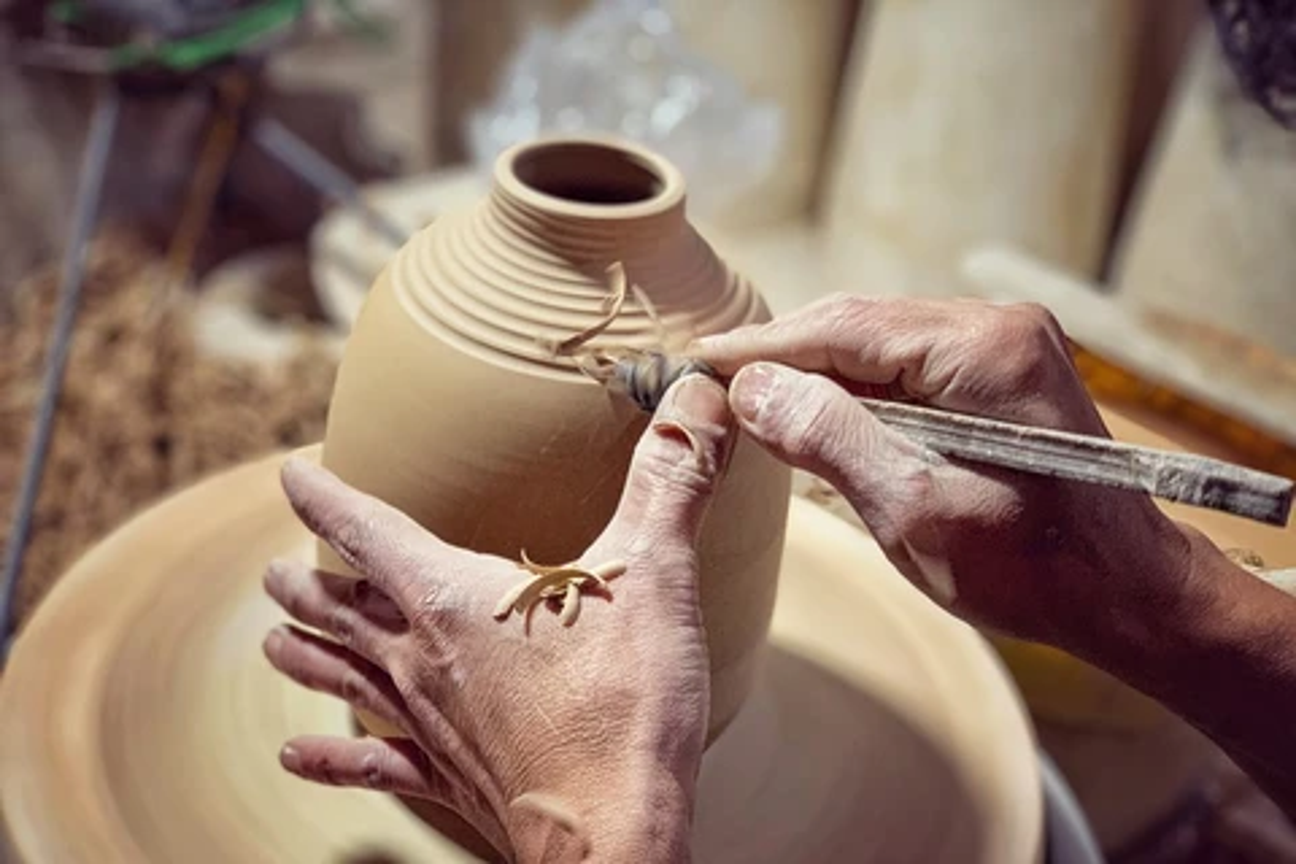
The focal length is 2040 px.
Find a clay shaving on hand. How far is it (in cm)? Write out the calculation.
Location: (554, 587)
Edges: (495, 608), (625, 568)
Span in the image = sqrt((625 - 495)^2 + (608 - 568)^2) = 136 px
Physical span: about 3.7 cm
Depth = focal length * physical span / span in the image = 2040 * 3.7 / 136 = 55.5 cm
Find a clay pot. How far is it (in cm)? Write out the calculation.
Location: (527, 403)
Edges: (452, 214), (738, 706)
Span in the image = sqrt((738 - 452)^2 + (706 - 214)^2) = 569 px
Physical span: about 16.7 cm
Depth = focal length * physical span / span in the image = 2040 * 16.7 / 569 = 59.9 cm
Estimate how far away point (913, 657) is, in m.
0.75
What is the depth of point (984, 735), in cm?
71.3
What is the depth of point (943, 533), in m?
0.53
